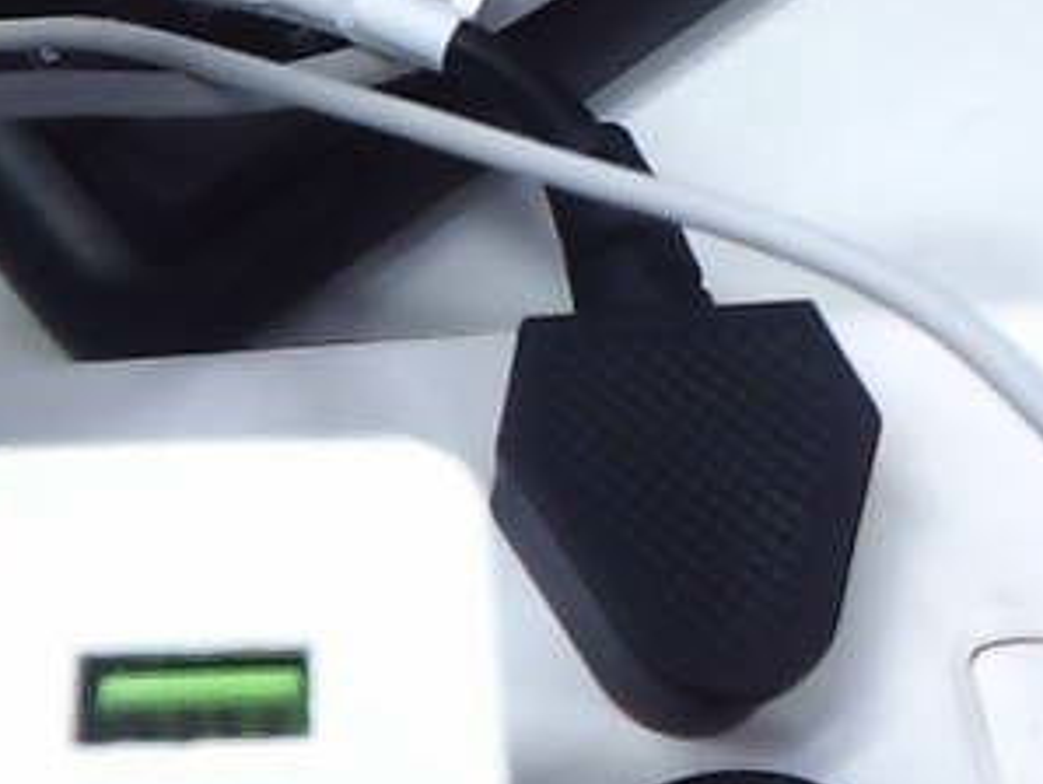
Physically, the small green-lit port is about 12 mm in length.
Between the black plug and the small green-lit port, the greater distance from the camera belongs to the black plug.
